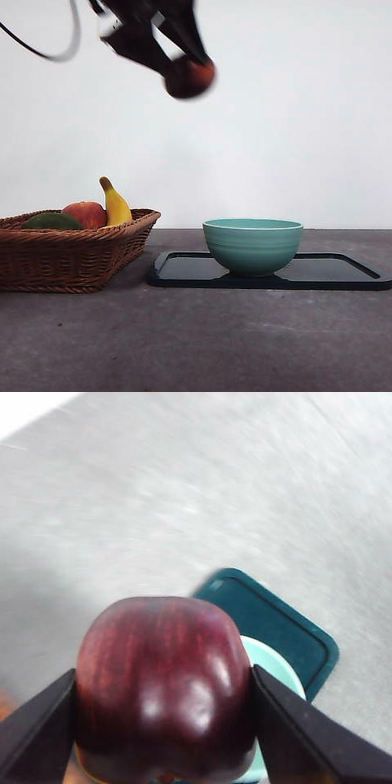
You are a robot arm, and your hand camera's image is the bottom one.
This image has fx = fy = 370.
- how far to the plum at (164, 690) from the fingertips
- Close to 0.028 m.
